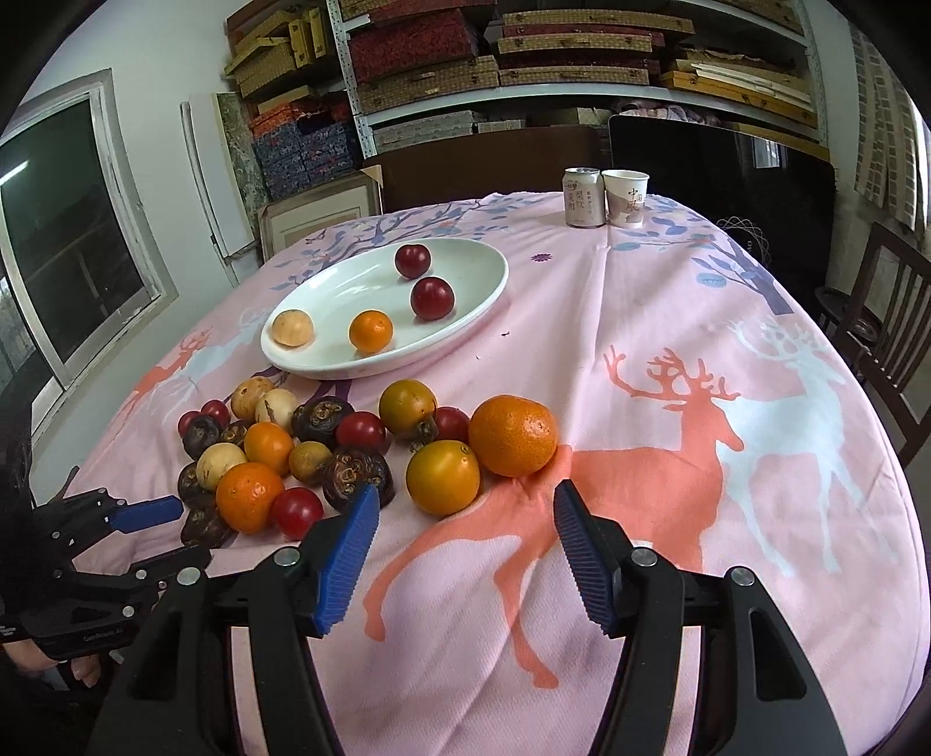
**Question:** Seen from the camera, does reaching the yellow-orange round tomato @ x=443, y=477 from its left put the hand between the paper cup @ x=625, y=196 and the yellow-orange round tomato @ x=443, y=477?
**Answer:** no

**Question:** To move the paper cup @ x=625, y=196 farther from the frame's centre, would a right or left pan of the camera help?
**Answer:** left

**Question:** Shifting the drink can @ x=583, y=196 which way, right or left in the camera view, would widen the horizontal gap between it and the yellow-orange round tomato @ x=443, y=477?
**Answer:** right

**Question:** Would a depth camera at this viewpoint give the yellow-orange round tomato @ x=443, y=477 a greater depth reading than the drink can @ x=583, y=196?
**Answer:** no

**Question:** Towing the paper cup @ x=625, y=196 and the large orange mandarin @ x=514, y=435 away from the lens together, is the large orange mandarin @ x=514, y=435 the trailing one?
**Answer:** yes

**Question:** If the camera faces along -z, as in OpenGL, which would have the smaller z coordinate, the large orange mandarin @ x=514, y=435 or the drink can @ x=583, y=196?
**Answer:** the drink can

